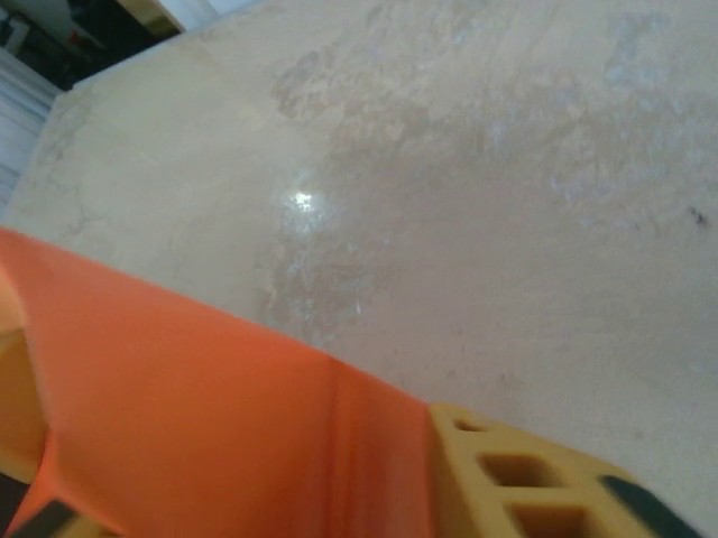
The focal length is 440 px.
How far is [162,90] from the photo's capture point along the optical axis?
0.515 metres

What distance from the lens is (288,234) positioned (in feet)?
1.080

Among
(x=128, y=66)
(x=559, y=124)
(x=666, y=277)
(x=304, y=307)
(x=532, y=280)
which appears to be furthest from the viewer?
(x=128, y=66)

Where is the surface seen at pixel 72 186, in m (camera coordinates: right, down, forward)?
(-0.351, -0.099, 0.527)

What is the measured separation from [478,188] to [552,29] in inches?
4.91

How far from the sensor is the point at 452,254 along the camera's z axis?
26.0 cm

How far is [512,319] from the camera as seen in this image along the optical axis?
0.230 meters

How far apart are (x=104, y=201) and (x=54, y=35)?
9.602 ft

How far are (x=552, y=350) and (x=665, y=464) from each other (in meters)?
0.063

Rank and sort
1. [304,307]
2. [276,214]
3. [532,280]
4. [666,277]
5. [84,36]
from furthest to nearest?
1. [84,36]
2. [276,214]
3. [304,307]
4. [532,280]
5. [666,277]

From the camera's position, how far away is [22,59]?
241.1 centimetres

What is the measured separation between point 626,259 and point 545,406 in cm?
8.3

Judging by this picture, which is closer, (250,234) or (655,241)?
(655,241)

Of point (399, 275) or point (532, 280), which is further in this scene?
point (399, 275)

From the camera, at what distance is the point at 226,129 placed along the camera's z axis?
42.1 centimetres

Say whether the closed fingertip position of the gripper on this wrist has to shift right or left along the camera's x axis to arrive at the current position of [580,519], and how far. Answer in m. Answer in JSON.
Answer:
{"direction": "right", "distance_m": 0.027}

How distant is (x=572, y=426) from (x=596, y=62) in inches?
8.43

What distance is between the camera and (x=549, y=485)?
0.208ft

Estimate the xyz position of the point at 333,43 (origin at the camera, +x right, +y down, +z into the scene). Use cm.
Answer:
(-2.5, -20.4, 39.5)

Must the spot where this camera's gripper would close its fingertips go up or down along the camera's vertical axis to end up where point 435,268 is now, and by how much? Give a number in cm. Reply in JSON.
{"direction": "up", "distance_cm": 3.5}

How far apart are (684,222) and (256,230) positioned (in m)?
0.276

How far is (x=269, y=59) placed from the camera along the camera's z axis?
1.420 feet

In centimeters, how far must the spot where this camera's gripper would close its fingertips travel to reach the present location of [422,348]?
15.8

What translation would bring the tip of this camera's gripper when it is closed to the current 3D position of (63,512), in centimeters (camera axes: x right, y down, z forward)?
(-3.9, -0.4, -3.8)

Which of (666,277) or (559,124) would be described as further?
(559,124)

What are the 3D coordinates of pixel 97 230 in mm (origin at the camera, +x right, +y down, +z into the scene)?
(-280, -40, 462)

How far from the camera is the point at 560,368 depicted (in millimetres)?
211
